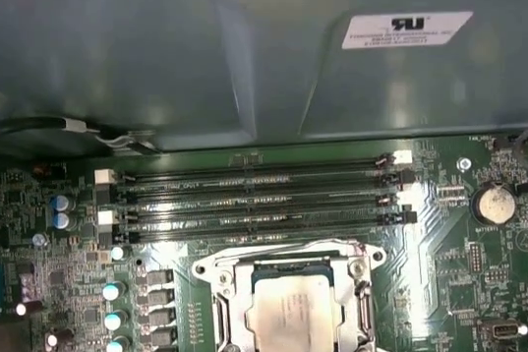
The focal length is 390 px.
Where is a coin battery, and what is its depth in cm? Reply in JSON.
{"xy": [493, 204], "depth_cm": 20.8}
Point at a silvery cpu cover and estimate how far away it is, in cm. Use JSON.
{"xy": [242, 319], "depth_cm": 19.9}
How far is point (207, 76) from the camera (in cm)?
12.6
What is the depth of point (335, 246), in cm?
20.6
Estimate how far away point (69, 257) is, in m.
0.203
